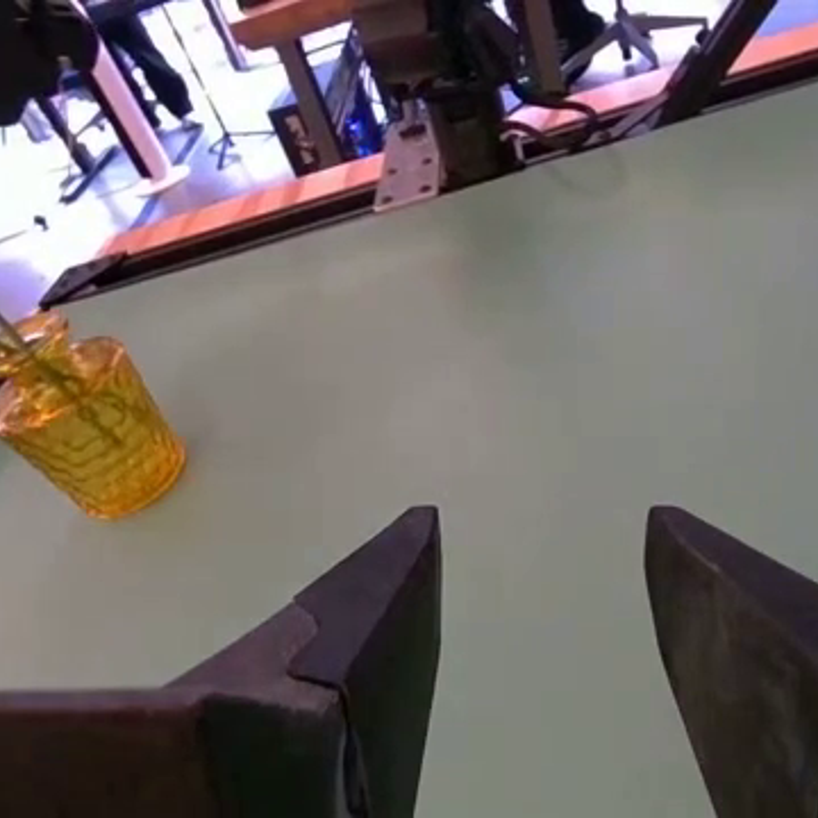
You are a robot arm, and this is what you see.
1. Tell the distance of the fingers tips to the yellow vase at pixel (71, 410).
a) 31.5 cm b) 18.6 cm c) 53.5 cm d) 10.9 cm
a
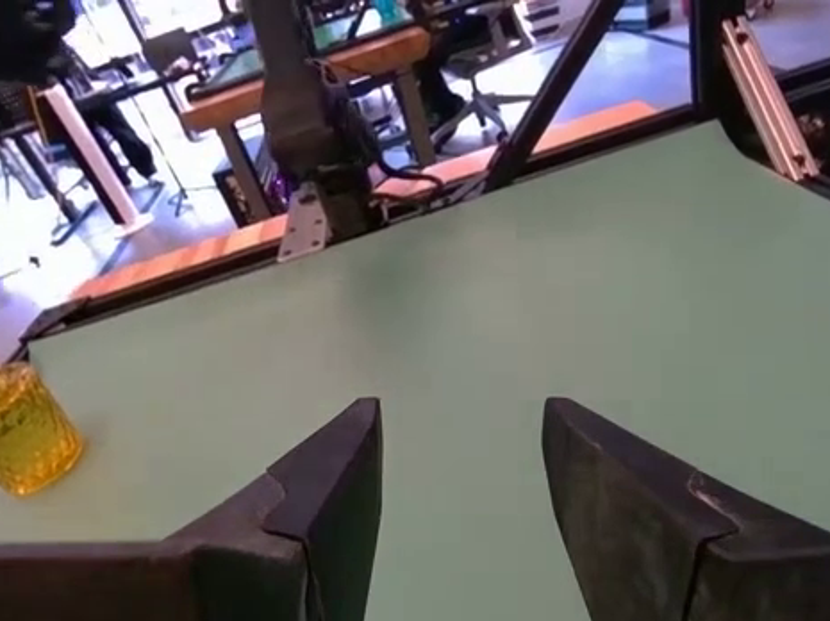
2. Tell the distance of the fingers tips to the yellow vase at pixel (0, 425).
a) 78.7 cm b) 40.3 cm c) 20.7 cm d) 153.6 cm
b
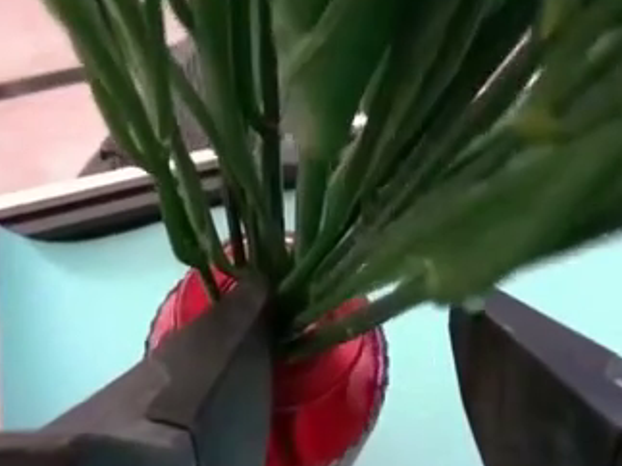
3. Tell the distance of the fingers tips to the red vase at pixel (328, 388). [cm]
1.6 cm
